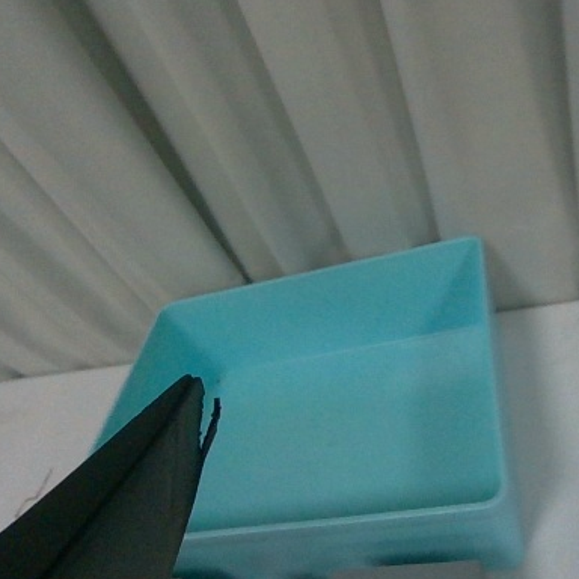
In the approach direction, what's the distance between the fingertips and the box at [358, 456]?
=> 0.264 m.
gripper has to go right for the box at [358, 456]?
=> No.
